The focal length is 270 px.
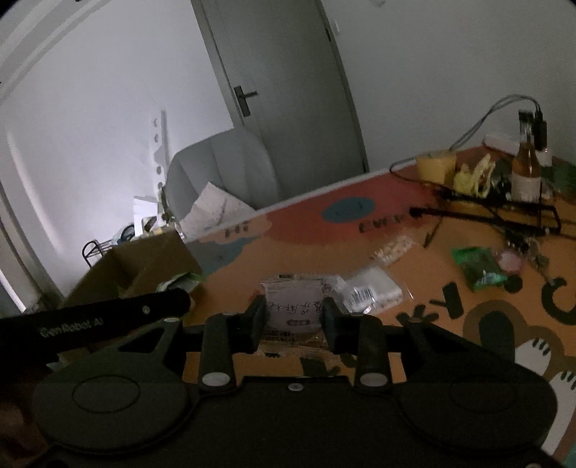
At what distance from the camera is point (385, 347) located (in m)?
0.072

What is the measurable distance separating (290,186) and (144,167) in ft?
3.761

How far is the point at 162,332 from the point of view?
0.261ft

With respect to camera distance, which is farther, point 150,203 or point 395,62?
point 150,203

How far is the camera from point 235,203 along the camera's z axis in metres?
1.062

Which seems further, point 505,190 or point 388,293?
point 505,190

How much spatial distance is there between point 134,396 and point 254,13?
210.9 centimetres

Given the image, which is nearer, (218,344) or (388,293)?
(218,344)

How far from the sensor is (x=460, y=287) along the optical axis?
0.238 meters

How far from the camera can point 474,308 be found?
0.212m

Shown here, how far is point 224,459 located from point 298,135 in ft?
6.539

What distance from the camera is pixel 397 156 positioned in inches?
56.94

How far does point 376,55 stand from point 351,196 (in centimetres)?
113.5

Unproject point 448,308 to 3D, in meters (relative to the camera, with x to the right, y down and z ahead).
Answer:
(0.147, 0.069, 0.224)

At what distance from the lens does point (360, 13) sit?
1.032 m

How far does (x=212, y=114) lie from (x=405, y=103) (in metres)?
1.282

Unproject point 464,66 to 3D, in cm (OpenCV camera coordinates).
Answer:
(54.7, -55.3, 61.0)

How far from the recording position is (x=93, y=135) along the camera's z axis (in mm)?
1557

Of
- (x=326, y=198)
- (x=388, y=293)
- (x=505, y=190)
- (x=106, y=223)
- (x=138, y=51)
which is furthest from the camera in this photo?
(x=106, y=223)

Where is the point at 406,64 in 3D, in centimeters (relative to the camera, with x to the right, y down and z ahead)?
(48.7, -76.1, 93.2)

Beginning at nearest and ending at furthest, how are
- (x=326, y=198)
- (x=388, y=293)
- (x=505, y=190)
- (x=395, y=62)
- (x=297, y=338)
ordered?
(x=297, y=338), (x=388, y=293), (x=505, y=190), (x=326, y=198), (x=395, y=62)

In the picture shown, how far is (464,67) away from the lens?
61.4 centimetres

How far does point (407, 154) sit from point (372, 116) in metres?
0.440
